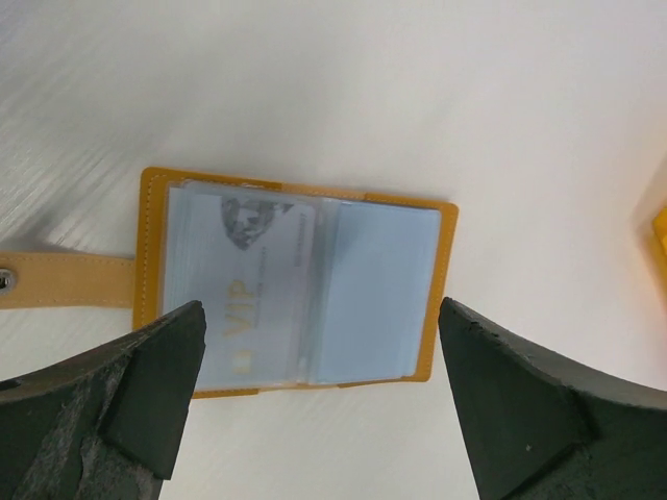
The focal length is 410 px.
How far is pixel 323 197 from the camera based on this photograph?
196 mm

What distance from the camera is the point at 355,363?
22.0 centimetres

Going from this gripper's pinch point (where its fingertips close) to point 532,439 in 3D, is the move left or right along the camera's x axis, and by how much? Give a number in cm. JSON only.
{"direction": "right", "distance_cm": 4.5}

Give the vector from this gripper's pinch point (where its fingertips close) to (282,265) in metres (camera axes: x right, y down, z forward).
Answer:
(-0.020, -0.015, 0.041)

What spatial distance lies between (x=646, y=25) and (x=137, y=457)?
0.35 m

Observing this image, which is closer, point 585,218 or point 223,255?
point 223,255

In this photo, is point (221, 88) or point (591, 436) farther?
point (221, 88)

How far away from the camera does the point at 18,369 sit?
158 mm

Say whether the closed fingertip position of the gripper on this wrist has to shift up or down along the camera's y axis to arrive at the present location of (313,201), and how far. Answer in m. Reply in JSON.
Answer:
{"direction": "up", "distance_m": 0.045}

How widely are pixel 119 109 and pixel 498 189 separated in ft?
0.65

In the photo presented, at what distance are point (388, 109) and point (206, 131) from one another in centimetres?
8.8

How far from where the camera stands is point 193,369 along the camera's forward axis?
0.13m

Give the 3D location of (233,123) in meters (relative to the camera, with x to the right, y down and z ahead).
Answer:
(-0.043, -0.056, 0.175)

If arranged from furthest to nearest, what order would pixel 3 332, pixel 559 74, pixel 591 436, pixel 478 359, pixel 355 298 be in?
1. pixel 559 74
2. pixel 355 298
3. pixel 3 332
4. pixel 478 359
5. pixel 591 436

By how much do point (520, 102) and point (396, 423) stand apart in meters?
0.20

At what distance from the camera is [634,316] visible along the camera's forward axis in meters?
0.32

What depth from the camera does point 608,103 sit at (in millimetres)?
259

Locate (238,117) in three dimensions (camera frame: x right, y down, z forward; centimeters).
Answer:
(-4.1, -5.8, 17.5)

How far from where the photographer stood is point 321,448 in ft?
0.74

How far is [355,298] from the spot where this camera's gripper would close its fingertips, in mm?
66

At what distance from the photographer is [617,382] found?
0.263 feet

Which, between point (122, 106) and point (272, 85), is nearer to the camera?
point (122, 106)

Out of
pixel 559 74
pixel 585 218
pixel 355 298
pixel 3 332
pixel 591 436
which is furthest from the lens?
pixel 585 218

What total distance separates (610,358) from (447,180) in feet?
0.71

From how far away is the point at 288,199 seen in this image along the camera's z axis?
0.19 metres

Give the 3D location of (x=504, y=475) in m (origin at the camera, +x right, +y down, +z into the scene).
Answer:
(0.040, 0.052, 0.095)

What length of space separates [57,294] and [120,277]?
23 mm
